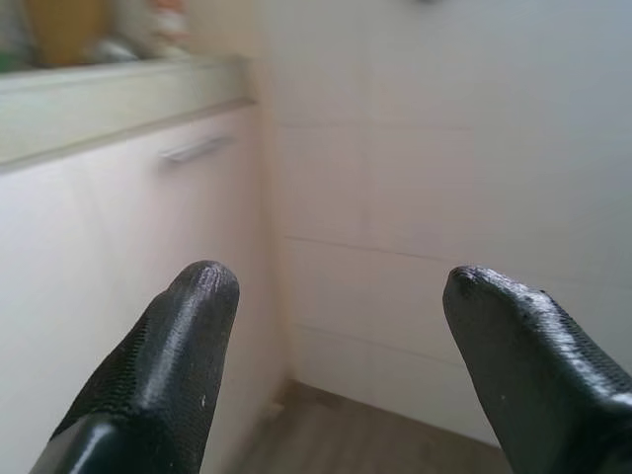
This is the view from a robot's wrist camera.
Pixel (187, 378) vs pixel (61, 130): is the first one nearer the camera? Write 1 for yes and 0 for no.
1
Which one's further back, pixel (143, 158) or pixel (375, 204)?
pixel (375, 204)
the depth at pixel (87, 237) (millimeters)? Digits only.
528
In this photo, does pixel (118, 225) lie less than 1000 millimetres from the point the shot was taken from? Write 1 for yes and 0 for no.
1
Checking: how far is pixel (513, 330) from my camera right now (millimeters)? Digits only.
72
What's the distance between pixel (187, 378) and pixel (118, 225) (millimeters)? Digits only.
564
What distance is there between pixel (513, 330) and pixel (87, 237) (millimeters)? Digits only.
568
